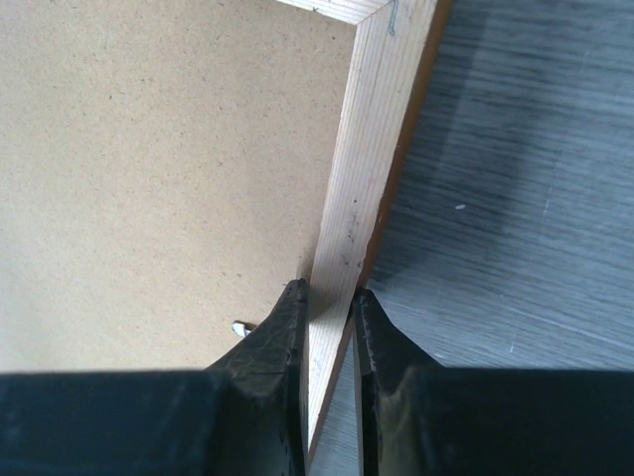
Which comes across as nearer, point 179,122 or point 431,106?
point 431,106

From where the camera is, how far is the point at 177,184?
6.19 inches

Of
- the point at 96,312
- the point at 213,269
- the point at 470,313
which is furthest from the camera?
the point at 96,312

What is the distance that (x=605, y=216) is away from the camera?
0.344 feet

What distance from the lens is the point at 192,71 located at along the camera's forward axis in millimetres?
128

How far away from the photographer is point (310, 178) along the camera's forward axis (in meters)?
0.131

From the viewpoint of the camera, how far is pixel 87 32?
13.7 cm

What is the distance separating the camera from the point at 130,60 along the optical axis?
13.5cm

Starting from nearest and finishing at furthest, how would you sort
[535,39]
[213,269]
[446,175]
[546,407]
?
[546,407] → [535,39] → [446,175] → [213,269]

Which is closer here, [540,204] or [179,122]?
[540,204]

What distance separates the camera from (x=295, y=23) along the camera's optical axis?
108mm

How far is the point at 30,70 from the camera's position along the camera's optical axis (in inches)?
6.22

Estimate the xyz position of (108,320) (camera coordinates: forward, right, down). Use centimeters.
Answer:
(23.8, -11.2, 4.5)

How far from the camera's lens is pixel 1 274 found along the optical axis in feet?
0.860

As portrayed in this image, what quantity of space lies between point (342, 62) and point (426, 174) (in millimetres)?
38

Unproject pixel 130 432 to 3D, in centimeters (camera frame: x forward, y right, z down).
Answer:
(3.2, -1.4, 1.4)

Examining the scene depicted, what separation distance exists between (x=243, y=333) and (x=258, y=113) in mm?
105

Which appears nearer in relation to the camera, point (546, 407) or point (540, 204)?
point (546, 407)

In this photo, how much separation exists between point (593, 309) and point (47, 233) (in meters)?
0.232

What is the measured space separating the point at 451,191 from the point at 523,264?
3.1 cm

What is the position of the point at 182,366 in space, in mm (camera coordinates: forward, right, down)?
(231, -70, 68)

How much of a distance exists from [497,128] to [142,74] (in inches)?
4.18

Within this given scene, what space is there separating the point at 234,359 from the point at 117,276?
0.148m
